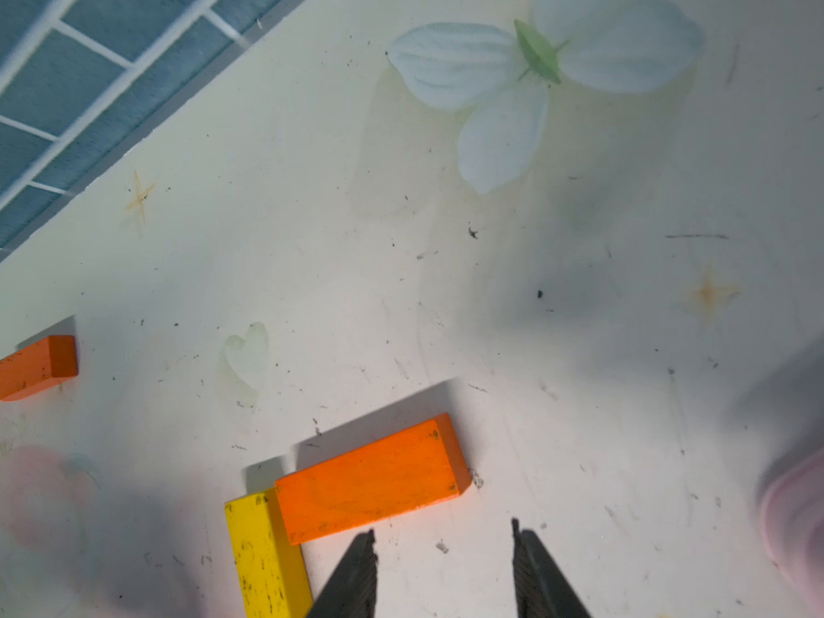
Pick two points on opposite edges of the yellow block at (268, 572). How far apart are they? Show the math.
True size ~ 3.3 cm
Opposite edges: (239, 579), (304, 565)
Apparent size = sqrt((304 - 239)**2 + (579 - 565)**2) = 66 px
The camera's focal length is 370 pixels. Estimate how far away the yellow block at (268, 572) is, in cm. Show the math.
Depth = focal length * true size / apparent size = 370 * 3.3 / 66 = 18.5 cm
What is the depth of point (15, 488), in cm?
32.2
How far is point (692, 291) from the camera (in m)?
0.12
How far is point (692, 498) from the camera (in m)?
0.12
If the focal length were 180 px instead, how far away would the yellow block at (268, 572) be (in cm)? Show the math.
Depth = focal length * true size / apparent size = 180 * 3.3 / 66 = 9.0 cm
